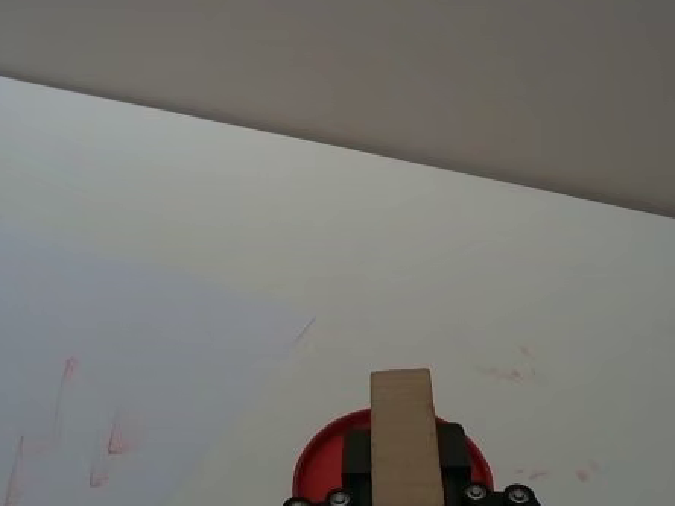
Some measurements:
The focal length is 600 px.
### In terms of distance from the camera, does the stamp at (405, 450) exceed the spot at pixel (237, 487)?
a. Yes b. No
b

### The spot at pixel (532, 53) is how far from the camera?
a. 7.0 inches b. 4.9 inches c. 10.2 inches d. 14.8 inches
d

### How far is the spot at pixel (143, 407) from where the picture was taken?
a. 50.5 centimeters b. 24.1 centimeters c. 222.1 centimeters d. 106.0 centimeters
b

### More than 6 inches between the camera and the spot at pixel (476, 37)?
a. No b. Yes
b

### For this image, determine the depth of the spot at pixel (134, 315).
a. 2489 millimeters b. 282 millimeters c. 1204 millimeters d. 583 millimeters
b

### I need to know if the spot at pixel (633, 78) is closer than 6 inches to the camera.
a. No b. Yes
a

